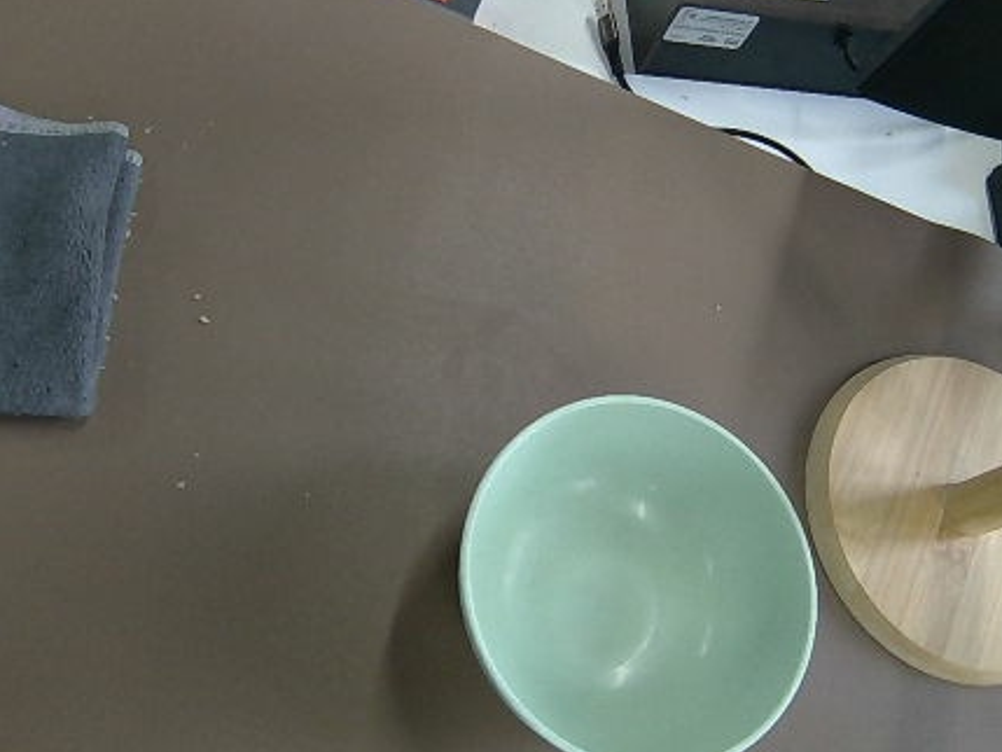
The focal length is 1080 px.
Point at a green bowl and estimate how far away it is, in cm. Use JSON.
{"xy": [638, 587], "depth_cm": 42.4}
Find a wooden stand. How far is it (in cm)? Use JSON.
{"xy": [954, 512], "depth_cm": 47.2}
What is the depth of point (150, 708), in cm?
37.4
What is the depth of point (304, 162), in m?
0.47
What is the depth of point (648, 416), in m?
0.41
